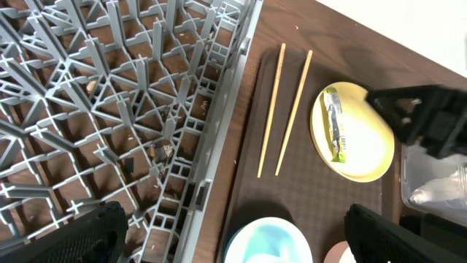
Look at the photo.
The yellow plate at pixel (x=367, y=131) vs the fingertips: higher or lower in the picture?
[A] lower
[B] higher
[B] higher
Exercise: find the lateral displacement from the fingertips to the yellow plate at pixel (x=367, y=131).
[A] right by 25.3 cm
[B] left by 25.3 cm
[A] right by 25.3 cm
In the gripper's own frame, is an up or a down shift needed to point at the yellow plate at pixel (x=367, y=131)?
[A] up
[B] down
[B] down
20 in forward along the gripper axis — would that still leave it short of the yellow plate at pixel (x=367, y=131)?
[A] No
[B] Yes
[A] No
